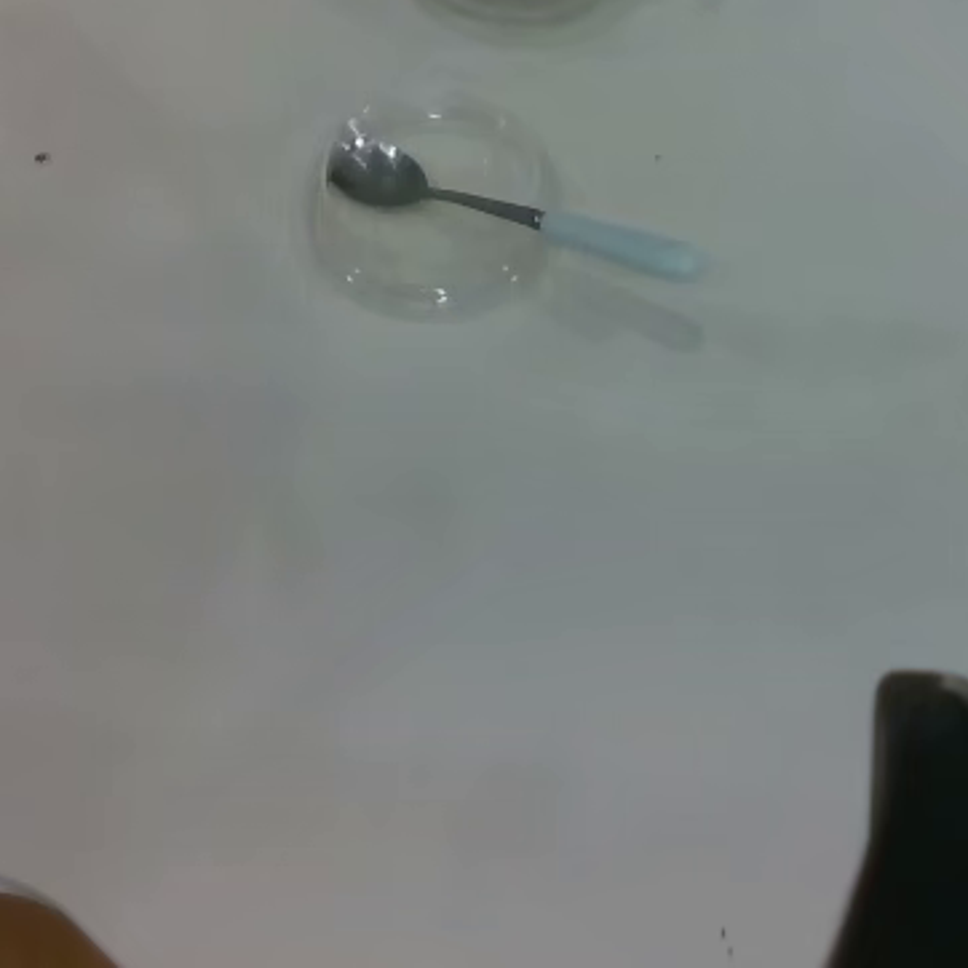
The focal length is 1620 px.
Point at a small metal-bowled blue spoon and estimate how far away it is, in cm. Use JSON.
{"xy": [370, 172], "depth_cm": 56.4}
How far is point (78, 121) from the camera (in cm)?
57.8
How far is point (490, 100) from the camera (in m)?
0.591
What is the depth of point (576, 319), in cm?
54.4
